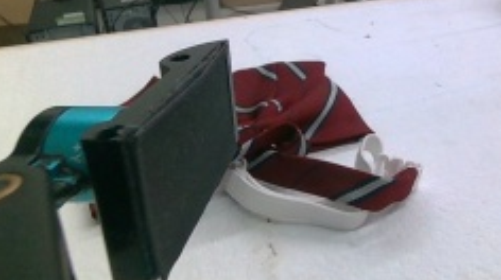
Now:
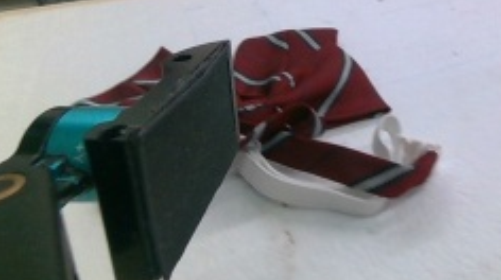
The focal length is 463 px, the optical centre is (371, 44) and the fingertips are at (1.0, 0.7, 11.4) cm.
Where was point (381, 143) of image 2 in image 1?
[363, 159]
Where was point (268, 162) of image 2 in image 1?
[254, 178]
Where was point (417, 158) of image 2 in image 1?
[397, 172]
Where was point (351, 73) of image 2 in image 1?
[337, 100]
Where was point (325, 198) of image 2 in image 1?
[308, 211]
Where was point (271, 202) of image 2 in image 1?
[255, 217]
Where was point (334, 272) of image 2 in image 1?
out of view
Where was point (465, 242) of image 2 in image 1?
[444, 254]
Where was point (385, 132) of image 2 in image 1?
[368, 152]
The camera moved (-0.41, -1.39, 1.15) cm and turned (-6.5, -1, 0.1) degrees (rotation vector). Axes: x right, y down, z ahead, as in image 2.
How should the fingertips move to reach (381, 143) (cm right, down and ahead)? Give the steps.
Same point in image 1: (363, 159)
Lens distortion: small
Corrected for the turn = (363, 159) rotated by (6.5, 1, -0.1) degrees = (371, 105)
Shift in y = 105 − 143 = -38 px
Pixels from centre = 105 − 44 = 61 px
Depth = (focal length × move down − pixels from centre × move ahead) / shift = (463 × (-1.39) − 61 × 1.15) / (-38) = (-643.57 − 70.15) / (-38) = -713.72 / (-38) = 18.8 cm
Right of the camera = (x − centre x) × depth / focal length = (381 − 371) × 18.8 / 463 = 0.4 cm
Down from the camera = (y − centre y) × depth / focal length = (143 − 44) × 18.8 / 463 = 4.0 cm
From the fingertips = (right, down, depth) − fingertips = (0.4, 4.0, 18.8) − (1.0, 0.7, 11.4) = (-0.6, 3.3, 7.4) cm
Between the fingers? no
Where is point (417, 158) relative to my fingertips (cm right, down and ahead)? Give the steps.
Same point in image 1: (397, 172)
Lens distortion: small
Corrected for the turn = (397, 172) rotated by (6.5, 1, -0.1) degrees = (405, 117)
Shift in y = 117 − 158 = -41 px
Pixels from centre = 117 − 44 = 73 px
Depth = (focal length × move down − pixels from centre × move ahead) / shift = (463 × (-1.39) − 73 × 1.15) / (-41) = (-643.57 − 83.95) / (-41) = -727.52 / (-41) = 17.7 cm
Right of the camera = (x − centre x) × depth / focal length = (417 − 371) × 17.7 / 463 = 1.8 cm
Down from the camera = (y − centre y) × depth / focal length = (158 − 44) × 17.7 / 463 = 4.4 cm
From the fingertips = (right, down, depth) − fingertips = (1.8, 4.4, 17.7) − (1.0, 0.7, 11.4) = (0.8, 3.7, 6.3) cm
Between the fingers? no
